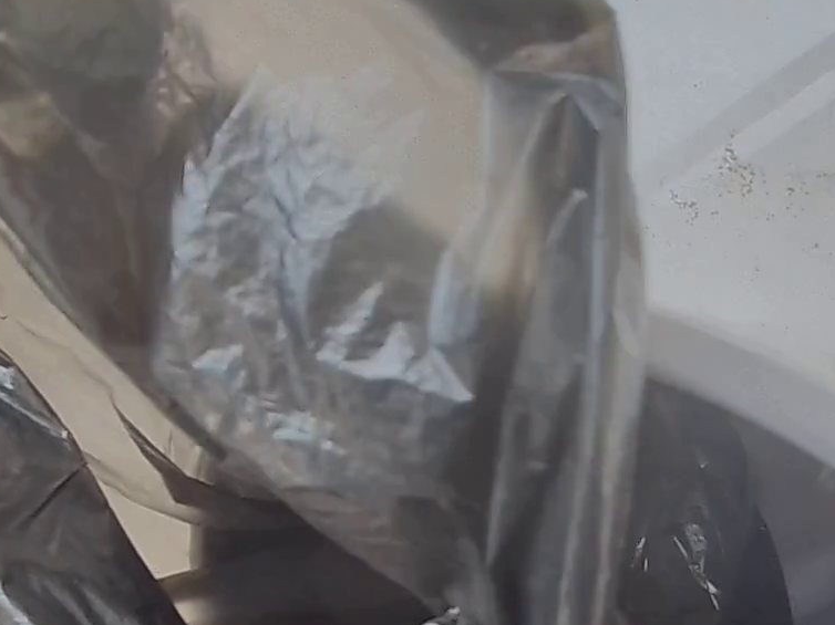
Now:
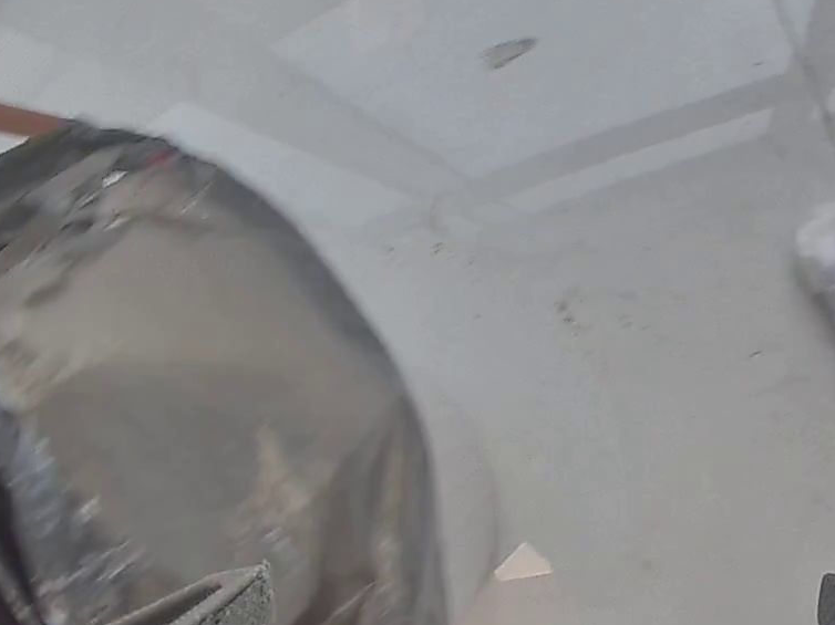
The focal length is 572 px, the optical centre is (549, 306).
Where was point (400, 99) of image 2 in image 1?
[655, 48]
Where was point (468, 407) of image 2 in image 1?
[830, 349]
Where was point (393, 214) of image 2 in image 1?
[688, 166]
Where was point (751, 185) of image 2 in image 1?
out of view
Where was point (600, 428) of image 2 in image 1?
out of view
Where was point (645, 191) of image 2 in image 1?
out of view
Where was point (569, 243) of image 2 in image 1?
out of view
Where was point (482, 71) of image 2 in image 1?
out of view
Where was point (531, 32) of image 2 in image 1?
out of view
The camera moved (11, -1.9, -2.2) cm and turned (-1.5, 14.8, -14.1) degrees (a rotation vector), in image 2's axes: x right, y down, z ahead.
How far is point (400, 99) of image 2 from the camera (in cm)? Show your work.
Match in image 1: (655, 48)
Lens distortion: too large to triangulate
Depth by eye ~ 34.4 cm
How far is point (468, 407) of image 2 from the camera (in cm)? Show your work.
Match in image 1: (830, 349)
Lens distortion: too large to triangulate
Depth by eye ~ 33.4 cm
